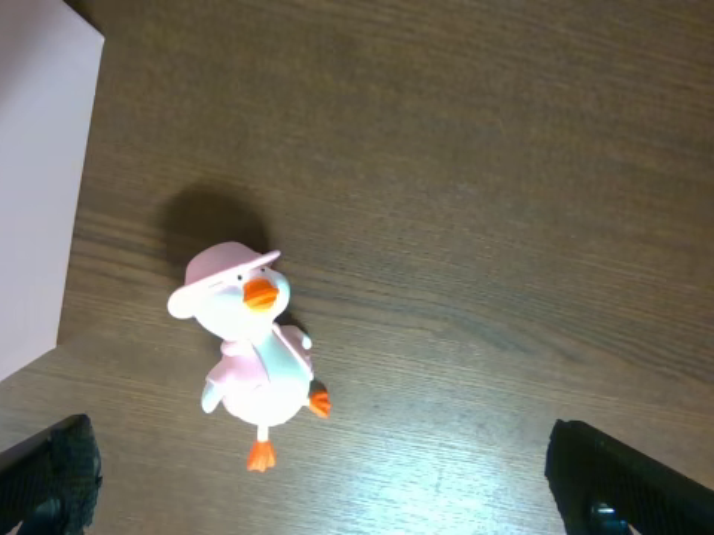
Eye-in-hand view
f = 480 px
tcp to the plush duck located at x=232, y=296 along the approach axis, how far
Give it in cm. around 14.5 centimetres
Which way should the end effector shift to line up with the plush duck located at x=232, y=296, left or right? left
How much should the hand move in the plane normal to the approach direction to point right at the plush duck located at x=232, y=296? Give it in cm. 5.0 centimetres left / 4.5 centimetres down
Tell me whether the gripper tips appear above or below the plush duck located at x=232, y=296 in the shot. below
